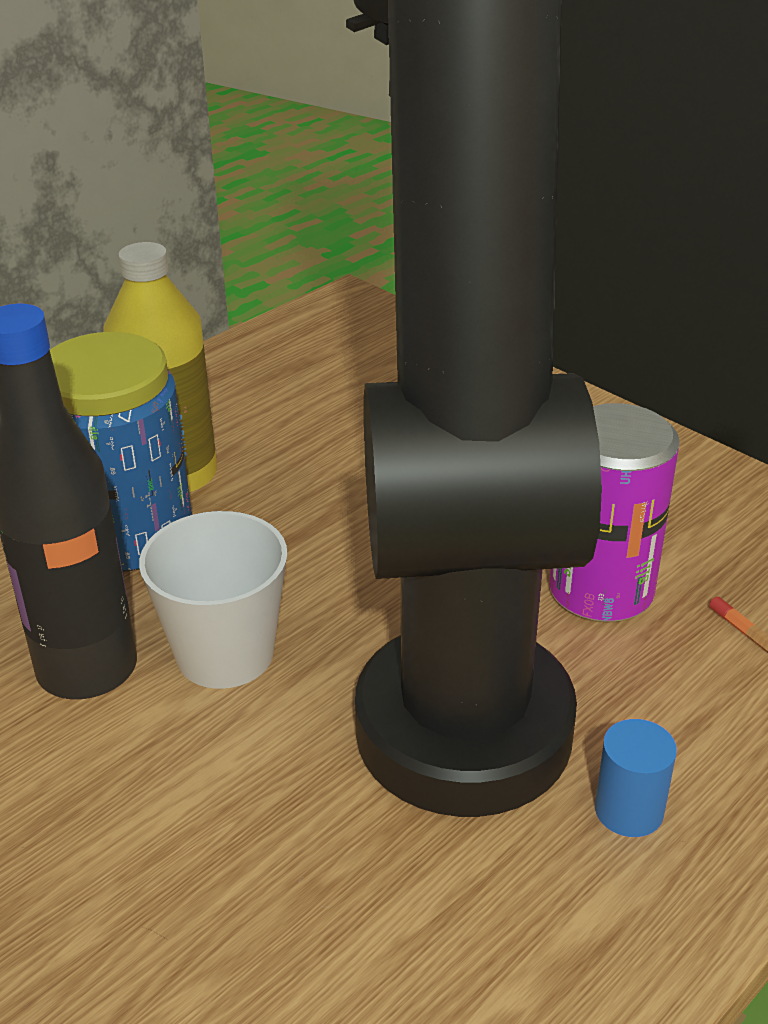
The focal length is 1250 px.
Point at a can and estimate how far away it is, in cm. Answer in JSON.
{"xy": [625, 517], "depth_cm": 71.2}
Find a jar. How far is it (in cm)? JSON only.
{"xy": [128, 430], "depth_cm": 74.1}
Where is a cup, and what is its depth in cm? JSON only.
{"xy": [215, 573], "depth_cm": 75.0}
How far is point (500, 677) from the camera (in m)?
0.623
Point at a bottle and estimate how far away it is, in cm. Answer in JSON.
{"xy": [57, 524], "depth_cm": 64.3}
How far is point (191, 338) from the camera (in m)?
0.816
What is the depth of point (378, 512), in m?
0.541
